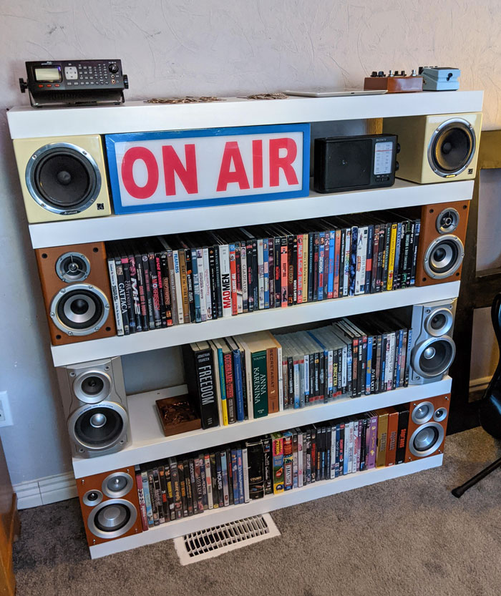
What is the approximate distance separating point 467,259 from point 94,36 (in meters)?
1.51

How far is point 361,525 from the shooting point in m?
1.81

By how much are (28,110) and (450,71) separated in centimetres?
118

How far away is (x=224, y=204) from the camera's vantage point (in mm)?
1506

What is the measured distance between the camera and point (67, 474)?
1.95 m

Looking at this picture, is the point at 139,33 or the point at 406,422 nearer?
the point at 139,33

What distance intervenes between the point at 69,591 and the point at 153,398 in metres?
0.62

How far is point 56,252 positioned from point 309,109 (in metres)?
0.78

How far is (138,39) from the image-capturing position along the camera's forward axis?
158 centimetres

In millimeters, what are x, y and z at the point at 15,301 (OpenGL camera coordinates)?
(-736, -11, -1695)

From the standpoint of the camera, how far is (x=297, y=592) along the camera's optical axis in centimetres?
157

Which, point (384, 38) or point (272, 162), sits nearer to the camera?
point (272, 162)

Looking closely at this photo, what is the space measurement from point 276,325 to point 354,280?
29cm

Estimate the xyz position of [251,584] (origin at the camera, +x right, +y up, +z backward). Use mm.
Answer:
(3, -849, -1602)

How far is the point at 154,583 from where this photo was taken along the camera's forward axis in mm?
1619

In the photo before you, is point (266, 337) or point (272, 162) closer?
point (272, 162)

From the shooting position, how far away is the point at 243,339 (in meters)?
1.76

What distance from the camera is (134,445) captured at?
1654 mm

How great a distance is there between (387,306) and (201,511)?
0.92m

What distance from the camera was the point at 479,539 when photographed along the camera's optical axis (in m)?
1.74

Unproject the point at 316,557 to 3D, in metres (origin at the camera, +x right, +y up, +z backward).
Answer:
(0.21, -0.81, -1.69)
